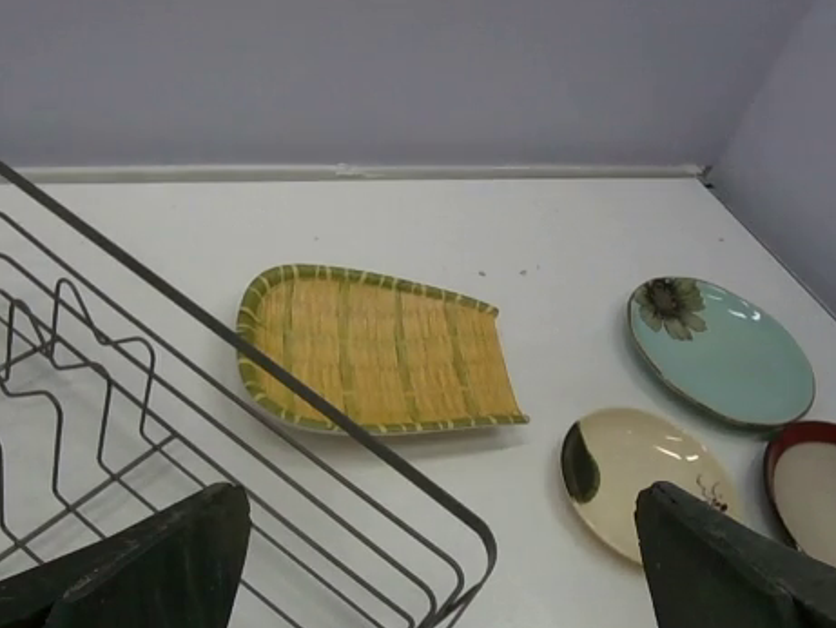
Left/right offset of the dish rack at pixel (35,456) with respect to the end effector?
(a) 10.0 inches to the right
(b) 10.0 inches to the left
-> (b)
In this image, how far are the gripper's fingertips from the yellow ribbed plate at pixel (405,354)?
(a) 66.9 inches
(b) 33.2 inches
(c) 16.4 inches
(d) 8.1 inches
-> (c)
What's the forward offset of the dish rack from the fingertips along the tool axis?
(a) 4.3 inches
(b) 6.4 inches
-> (b)
